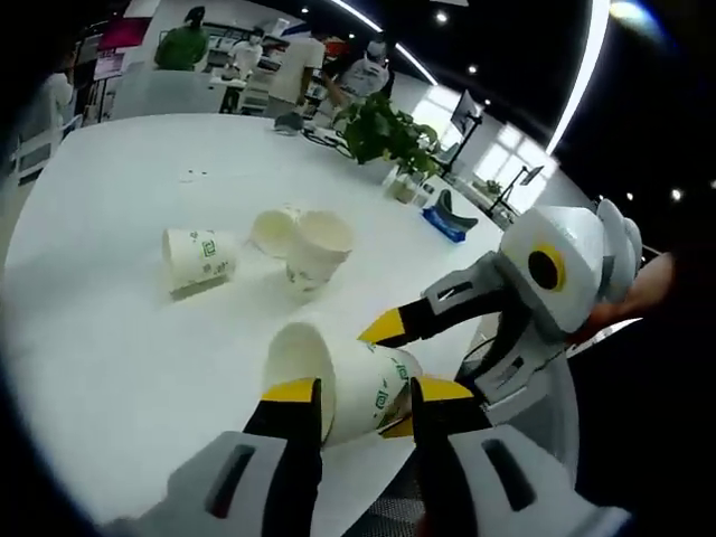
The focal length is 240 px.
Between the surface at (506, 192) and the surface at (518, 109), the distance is 3.1 m.
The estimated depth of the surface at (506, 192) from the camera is 2.6 m.
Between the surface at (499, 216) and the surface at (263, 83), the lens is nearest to the surface at (263, 83).
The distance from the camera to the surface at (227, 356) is 0.2 m.
